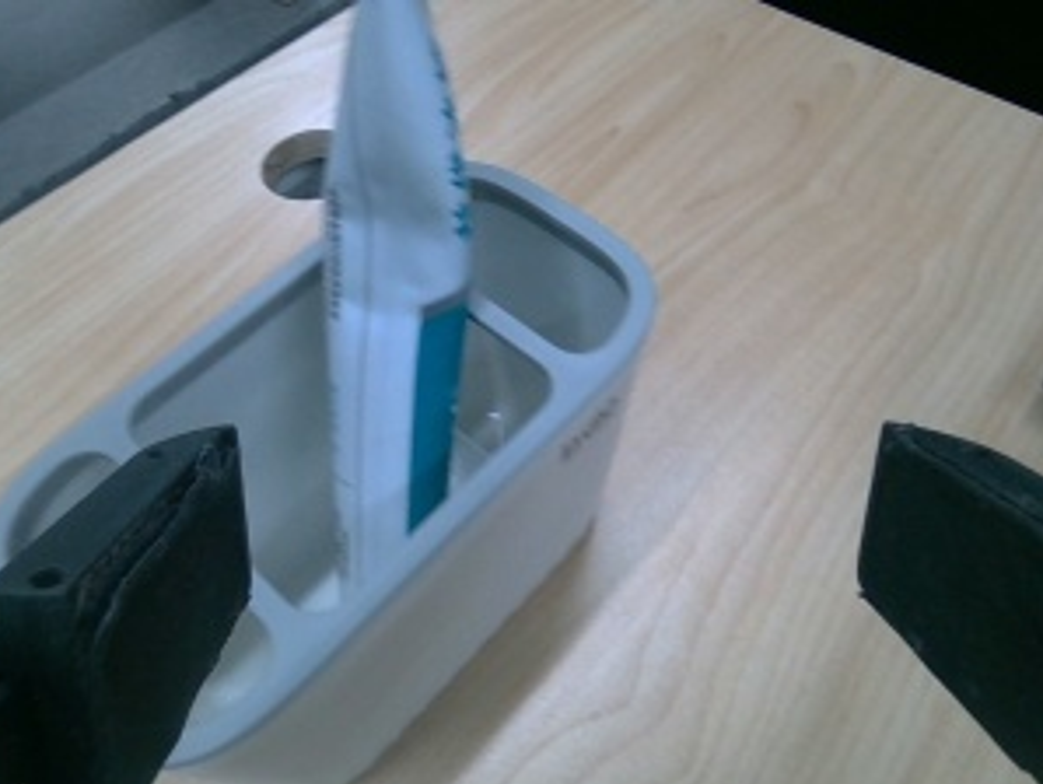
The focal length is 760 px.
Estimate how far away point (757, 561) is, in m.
0.26
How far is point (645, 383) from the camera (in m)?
0.29
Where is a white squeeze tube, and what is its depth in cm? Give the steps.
Position in the image: (397, 222)
Edge pixels: (330, 294), (463, 294)
Size in pixels = 463 − 330 = 133 px
Actual size ≈ 2.9 cm
Distance from the camera = focal length × actual size / size in pixels = 760 × 2.9 / 133 = 16.6 cm
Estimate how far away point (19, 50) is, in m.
1.44
